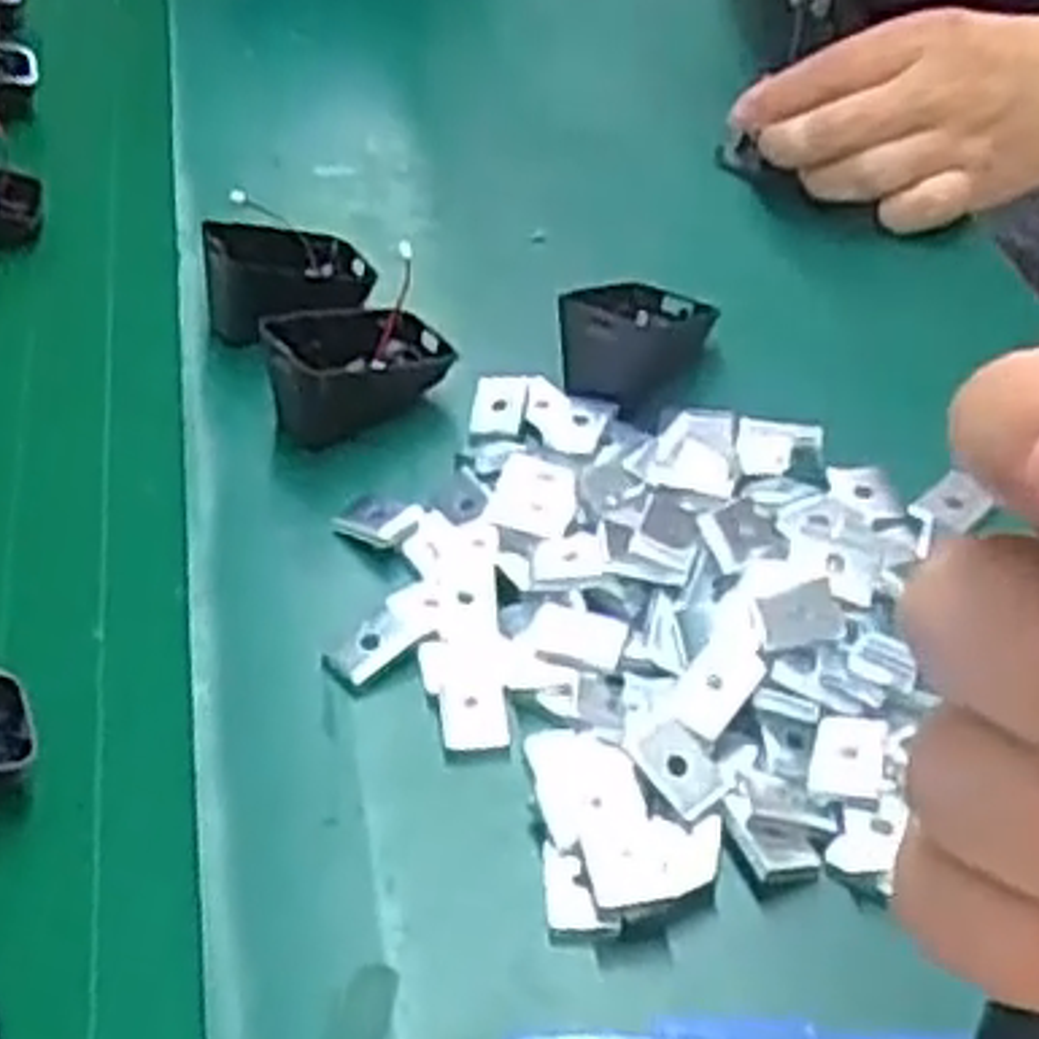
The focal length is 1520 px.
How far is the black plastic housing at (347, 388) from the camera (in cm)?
57.8
